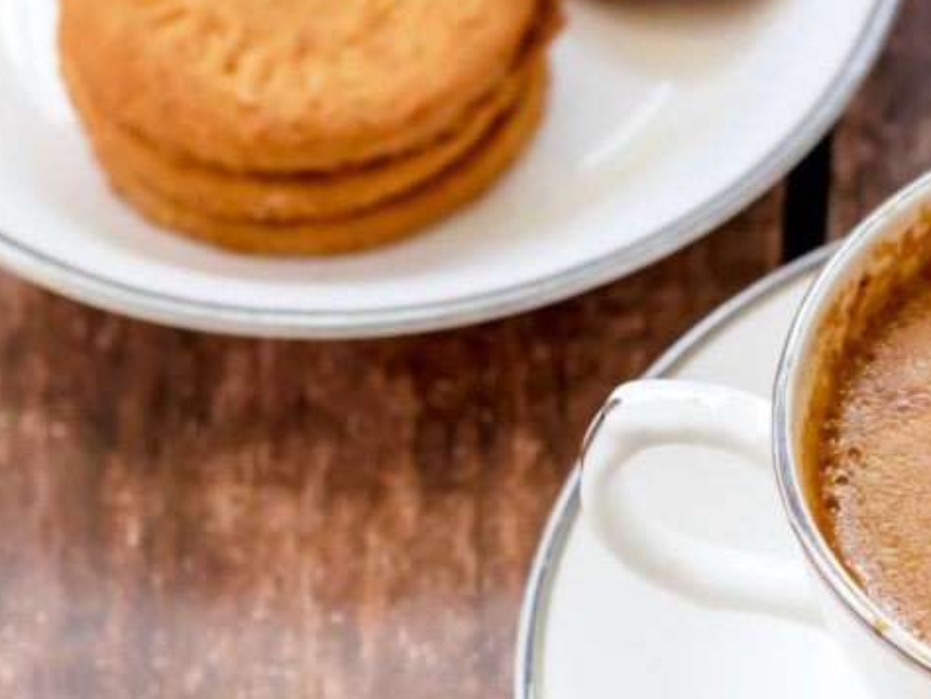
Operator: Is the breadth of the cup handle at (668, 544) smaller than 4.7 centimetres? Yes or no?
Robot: yes
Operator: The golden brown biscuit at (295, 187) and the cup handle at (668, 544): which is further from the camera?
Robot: the golden brown biscuit
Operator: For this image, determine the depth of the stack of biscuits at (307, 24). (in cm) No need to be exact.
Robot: 48 centimetres
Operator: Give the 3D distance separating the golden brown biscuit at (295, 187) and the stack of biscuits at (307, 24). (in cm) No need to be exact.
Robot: 2 centimetres
